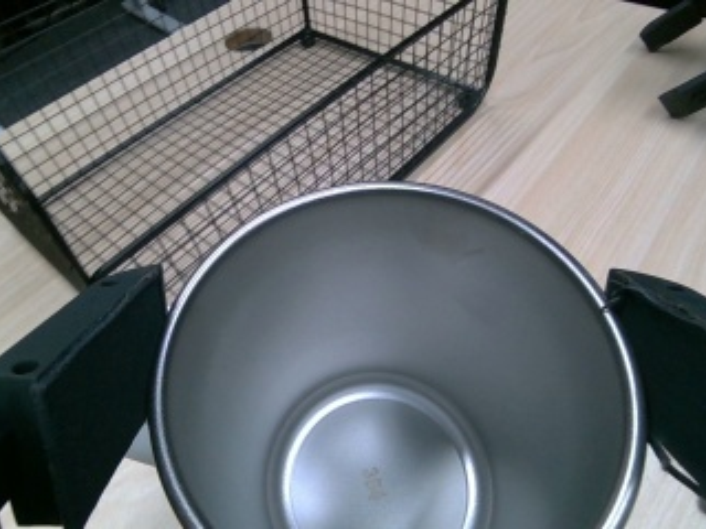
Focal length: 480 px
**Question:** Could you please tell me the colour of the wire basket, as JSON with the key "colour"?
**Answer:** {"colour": "black"}

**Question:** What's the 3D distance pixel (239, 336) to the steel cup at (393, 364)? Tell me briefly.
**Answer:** Best guess: 4.2 centimeters.

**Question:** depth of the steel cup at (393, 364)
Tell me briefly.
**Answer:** Depth: 12.3 centimeters.

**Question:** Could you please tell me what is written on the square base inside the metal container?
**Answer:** The base inside the metal container is actually round, and it appears to be marked "304".

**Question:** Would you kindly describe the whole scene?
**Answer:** A round, open metal container is seen from above in the foreground, with a dark gripper finger on either side of it. Behind it, a mesh basket rests on a light wood-grain surface. Parts of other dark objects are visible near the upper corners.

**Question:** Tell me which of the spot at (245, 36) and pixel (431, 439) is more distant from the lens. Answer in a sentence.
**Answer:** The farther one is the spot at (245, 36).

